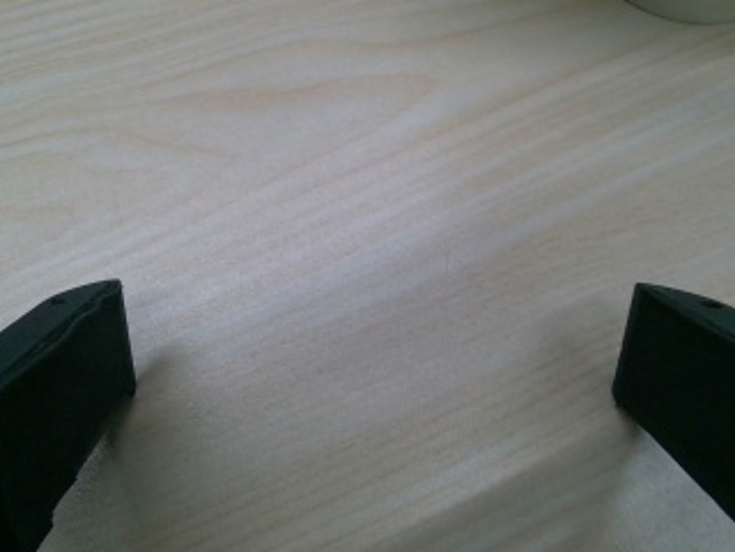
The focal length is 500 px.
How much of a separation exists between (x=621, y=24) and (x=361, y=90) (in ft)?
0.261

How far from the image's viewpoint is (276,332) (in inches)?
4.00

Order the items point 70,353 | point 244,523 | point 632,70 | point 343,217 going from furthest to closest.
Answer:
point 632,70, point 343,217, point 244,523, point 70,353

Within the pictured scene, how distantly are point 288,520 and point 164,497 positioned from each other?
0.023m

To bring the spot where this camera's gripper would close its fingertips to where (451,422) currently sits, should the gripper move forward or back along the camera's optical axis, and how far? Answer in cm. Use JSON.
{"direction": "back", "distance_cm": 1.7}

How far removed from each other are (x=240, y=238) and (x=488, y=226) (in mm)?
56

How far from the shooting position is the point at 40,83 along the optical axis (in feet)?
0.412

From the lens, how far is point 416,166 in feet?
0.399

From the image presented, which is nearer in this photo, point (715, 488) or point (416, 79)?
point (715, 488)

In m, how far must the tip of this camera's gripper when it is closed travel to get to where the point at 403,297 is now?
0.010

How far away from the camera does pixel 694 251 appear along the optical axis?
0.382 feet

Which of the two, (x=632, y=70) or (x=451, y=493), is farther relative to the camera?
(x=632, y=70)

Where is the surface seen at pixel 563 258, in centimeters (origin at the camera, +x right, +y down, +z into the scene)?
(4.3, -0.4, 11.3)

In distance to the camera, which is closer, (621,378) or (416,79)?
(621,378)

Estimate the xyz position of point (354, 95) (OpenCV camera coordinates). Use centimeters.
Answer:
(-0.4, -4.7, 13.0)

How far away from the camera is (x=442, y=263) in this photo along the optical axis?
11.1 centimetres

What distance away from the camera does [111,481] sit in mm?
87

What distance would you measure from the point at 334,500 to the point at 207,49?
119 mm

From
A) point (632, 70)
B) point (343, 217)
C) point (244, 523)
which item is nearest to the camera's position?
point (244, 523)

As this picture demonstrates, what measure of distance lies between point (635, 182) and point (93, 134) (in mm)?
133

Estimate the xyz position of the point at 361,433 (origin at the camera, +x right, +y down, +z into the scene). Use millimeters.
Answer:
(-1, 30, 94)

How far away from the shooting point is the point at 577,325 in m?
0.107

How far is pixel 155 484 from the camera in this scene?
0.287 feet

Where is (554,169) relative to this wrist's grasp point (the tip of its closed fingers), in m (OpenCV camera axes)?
(0.044, -0.033, 0.010)

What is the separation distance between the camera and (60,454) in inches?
2.47

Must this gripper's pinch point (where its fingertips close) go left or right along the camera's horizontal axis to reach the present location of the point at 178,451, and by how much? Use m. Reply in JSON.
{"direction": "left", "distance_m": 0.036}

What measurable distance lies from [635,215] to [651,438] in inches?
1.98
